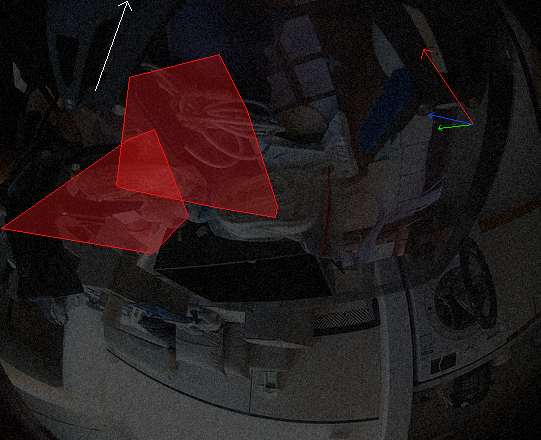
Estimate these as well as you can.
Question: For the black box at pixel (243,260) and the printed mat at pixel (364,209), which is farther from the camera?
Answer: The printed mat.

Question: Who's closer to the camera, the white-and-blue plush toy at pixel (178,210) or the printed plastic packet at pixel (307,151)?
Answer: The printed plastic packet.

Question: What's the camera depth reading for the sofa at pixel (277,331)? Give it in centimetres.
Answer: 85.4 cm.

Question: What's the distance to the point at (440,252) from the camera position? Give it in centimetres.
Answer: 30.5 cm.

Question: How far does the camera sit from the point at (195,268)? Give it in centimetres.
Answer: 26.2 cm.

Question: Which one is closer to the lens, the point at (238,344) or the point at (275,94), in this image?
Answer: The point at (275,94).

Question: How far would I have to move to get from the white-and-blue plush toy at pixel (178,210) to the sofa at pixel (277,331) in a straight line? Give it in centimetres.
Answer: 86.7 cm.

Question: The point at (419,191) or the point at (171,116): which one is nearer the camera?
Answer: The point at (171,116).

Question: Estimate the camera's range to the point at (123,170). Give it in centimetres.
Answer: 14.1 cm.

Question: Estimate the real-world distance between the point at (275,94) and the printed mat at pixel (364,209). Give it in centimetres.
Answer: 15.6 cm.

